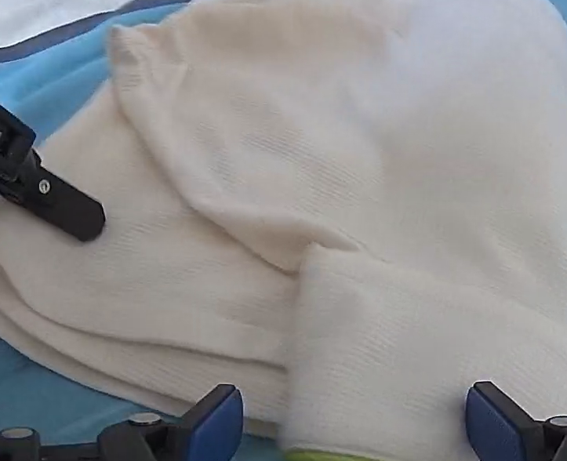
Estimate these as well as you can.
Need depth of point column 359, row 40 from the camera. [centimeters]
32.1
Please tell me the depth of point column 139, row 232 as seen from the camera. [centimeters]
23.6
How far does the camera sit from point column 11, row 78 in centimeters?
36.4
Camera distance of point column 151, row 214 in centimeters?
24.2
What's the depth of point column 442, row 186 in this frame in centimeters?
23.3
